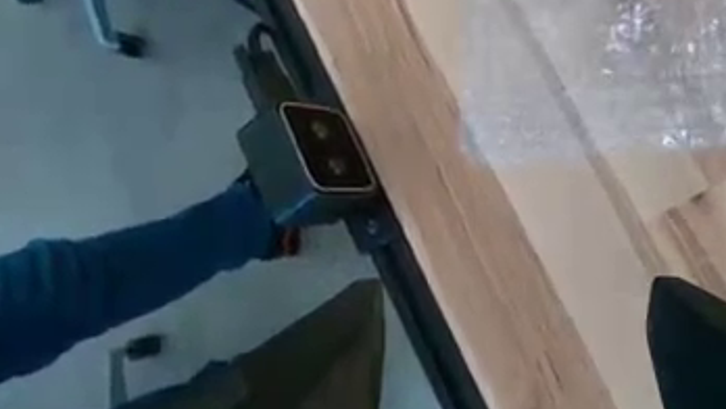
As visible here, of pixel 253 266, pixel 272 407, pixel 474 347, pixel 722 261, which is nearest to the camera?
pixel 272 407

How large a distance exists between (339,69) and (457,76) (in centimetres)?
6.2

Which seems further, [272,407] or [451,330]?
[451,330]

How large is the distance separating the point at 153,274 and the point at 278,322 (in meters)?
0.321

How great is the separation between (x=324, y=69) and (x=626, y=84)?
5.71 inches

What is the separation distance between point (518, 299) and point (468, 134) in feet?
0.240

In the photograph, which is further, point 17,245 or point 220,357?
point 17,245

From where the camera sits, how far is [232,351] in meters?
1.329

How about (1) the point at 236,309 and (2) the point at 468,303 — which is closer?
(2) the point at 468,303

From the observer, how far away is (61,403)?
152.6cm

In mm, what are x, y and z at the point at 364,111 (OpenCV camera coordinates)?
(2, -43, 317)

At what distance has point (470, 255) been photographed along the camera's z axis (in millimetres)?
288

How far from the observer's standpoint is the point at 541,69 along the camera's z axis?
0.272 meters

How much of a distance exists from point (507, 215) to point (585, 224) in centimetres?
3.3

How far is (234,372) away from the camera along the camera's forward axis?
0.243ft

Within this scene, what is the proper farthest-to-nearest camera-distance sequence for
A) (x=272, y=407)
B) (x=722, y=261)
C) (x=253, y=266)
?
(x=253, y=266)
(x=722, y=261)
(x=272, y=407)

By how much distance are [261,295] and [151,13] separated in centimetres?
63.3

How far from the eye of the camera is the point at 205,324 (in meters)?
1.364

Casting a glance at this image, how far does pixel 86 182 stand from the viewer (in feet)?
5.099

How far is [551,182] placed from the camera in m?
0.268

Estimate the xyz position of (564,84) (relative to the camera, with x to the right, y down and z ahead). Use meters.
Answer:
(0.082, -0.049, 0.266)

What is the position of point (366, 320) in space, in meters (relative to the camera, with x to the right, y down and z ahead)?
(0.001, 0.015, 0.089)

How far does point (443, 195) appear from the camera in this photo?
0.295 meters
